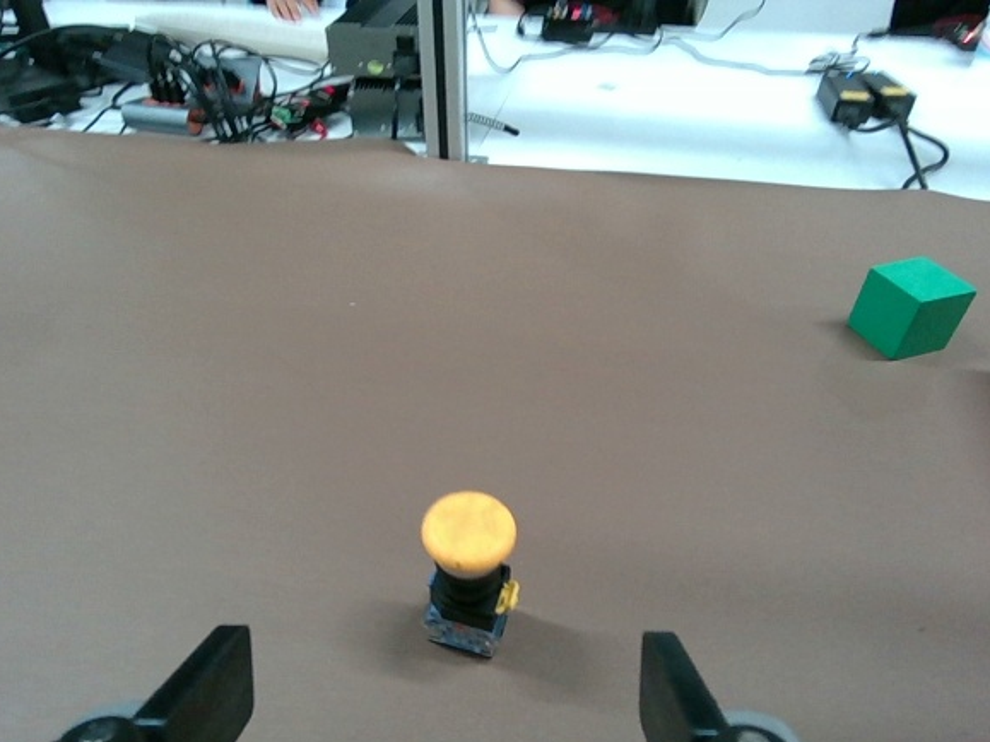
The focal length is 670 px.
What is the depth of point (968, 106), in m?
0.88
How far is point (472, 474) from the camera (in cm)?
38.7
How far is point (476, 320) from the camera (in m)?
0.50
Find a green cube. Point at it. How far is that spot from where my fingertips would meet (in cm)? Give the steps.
Where the fingertips would meet: pixel (447, 668), depth ≈ 16.4 cm
Green cube: pixel (912, 306), depth ≈ 44.0 cm
Forward = object depth - fingertip depth = 44.0 - 16.4 = 27.6 cm
Right of the fingertips ≈ 29.3 cm
Down from the fingertips ≈ -13.6 cm
Distance = √(forward² + right² + down²) = √(27.6² + 29.3² + (-13.6)²) = 42.5 cm
